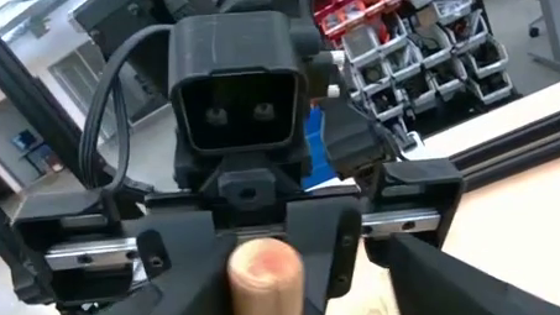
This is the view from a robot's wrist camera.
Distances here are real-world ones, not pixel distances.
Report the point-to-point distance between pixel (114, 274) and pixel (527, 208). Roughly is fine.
47 cm
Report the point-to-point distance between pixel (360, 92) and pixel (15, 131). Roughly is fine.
465 cm
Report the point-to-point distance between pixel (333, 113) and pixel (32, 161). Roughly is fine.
558 cm
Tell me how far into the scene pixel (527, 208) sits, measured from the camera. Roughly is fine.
47 cm
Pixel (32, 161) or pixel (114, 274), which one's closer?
pixel (114, 274)
